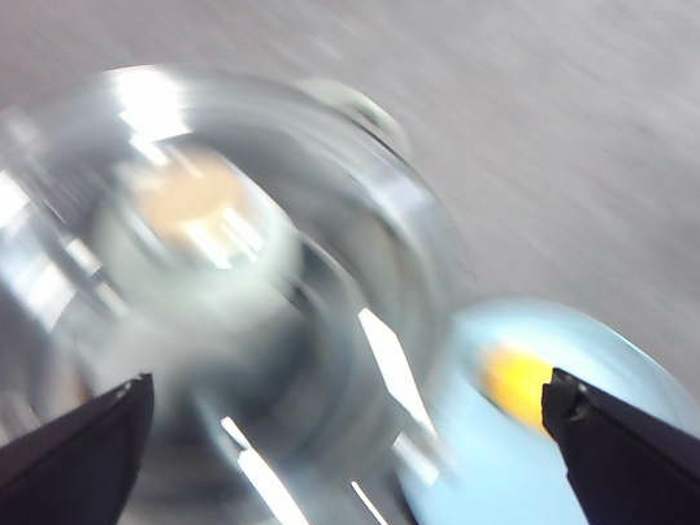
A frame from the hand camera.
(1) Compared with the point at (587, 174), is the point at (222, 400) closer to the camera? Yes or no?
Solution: Yes
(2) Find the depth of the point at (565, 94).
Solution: 0.546m
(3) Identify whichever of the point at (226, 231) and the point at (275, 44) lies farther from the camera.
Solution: The point at (275, 44)
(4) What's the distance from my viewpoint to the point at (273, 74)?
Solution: 0.503m
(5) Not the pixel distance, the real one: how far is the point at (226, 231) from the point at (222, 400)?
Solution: 0.129m
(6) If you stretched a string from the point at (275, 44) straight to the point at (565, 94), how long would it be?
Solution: 0.266m
